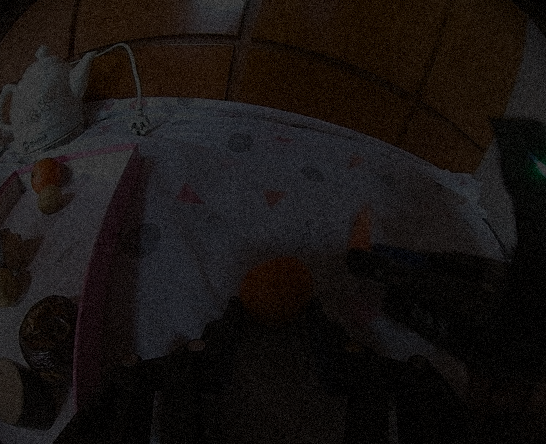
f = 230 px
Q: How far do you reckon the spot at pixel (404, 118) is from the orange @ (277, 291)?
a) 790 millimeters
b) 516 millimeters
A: b
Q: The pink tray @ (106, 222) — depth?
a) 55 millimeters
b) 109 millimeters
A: b
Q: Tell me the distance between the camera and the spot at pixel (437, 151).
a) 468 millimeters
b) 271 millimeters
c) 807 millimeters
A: a
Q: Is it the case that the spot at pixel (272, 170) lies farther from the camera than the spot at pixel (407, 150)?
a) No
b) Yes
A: a
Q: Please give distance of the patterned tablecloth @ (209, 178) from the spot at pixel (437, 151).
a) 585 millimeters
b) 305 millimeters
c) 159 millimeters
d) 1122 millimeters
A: a
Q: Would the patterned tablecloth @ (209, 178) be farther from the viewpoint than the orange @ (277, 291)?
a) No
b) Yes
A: b
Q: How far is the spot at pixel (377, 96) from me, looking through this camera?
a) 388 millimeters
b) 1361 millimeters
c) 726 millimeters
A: a
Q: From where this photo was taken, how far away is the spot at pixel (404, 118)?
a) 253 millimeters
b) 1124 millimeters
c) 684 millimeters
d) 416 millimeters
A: d
